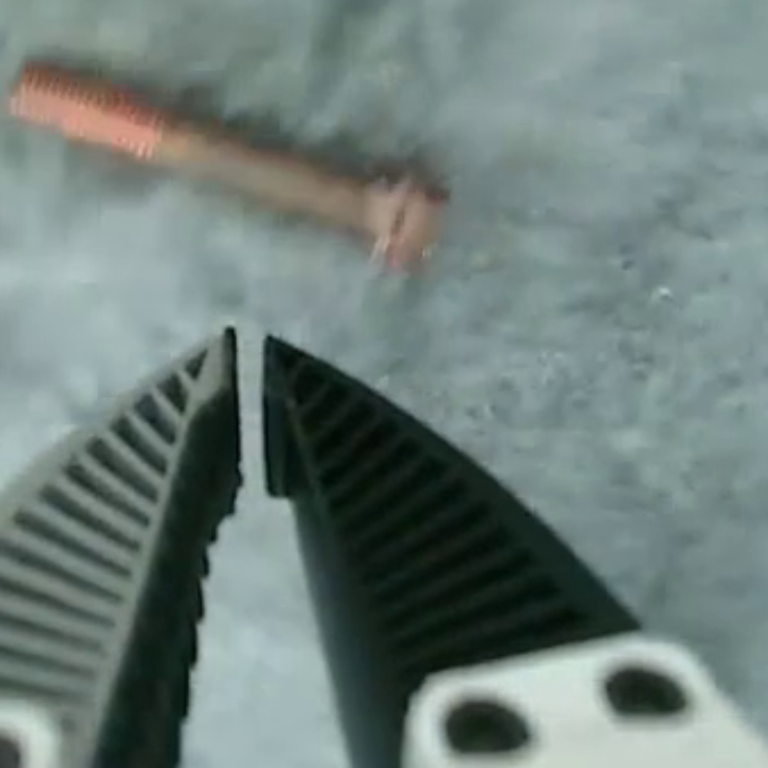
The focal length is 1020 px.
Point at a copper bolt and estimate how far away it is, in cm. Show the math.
Position in the image: (228, 160)
Edges: (22, 71), (436, 235)
Span in pixels = √((436 - 22)² + (235 - 71)²) = 445 px
True span ≈ 7.2 cm
Distance from the camera = focal length × true span / span in pixels = 1020 × 7.2 / 445 = 16.5 cm
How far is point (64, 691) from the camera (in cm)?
7.8
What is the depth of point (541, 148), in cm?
16.2
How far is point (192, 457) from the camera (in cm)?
10.7
